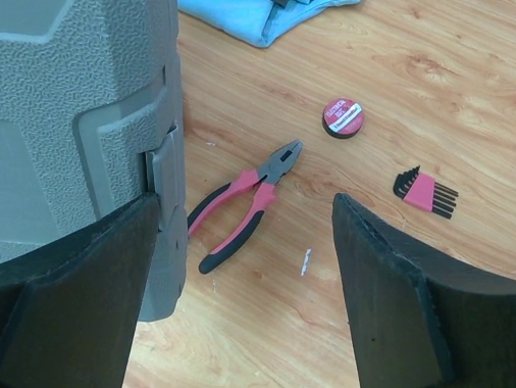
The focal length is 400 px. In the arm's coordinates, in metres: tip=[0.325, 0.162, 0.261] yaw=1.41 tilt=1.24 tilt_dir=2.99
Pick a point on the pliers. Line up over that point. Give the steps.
Pliers: pixel (281, 159)
Going straight down, the gripper lands at: (261, 266)
Gap right in the picture ≈ 0.021 m
Gap up in the picture ≈ 0.103 m
Picture right, in the arm's axes = (cos(yaw), sin(yaw)) = (cos(1.41), sin(1.41)) = (0.160, 0.987)
Picture up, in the arm's axes = (-sin(yaw), cos(yaw)) = (-0.987, 0.160)
Move = gap right × picture right + gap up × picture up = 0.021 × (0.160, 0.987) + 0.103 × (-0.987, 0.160) = (-0.098, 0.037) m
Target = tip + move = (0.325, 0.162) + (-0.098, 0.037) = (0.227, 0.199) m
Distance to move = √((-0.098)² + 0.037²) = 0.105 m
Lined up before moving (within 0.02 m)? 0.105 ≥ 0.02, so no
